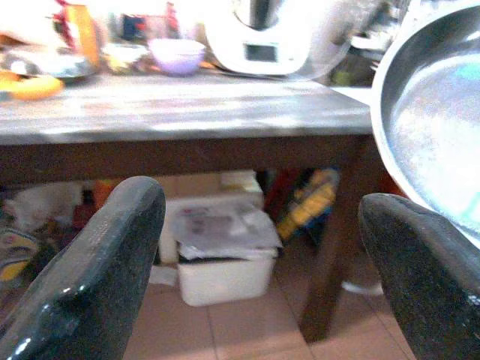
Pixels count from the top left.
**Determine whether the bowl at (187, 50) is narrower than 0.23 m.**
Yes

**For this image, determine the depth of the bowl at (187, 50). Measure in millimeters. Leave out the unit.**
768

